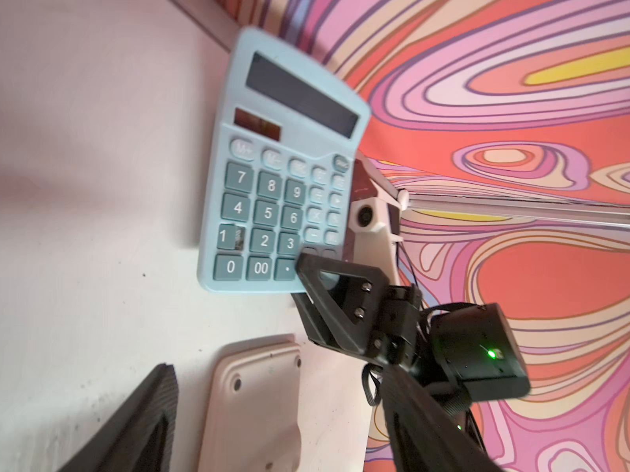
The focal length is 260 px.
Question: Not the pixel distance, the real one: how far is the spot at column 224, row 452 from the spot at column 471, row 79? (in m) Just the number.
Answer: 0.348

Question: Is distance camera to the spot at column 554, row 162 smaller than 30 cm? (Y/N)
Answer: N

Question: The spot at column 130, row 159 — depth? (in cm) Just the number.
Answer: 12.7

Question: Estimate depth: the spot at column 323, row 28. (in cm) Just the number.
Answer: 19.8

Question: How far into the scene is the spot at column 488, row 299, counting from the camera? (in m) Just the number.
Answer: 0.634

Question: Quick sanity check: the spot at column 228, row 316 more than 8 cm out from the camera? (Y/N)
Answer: Y

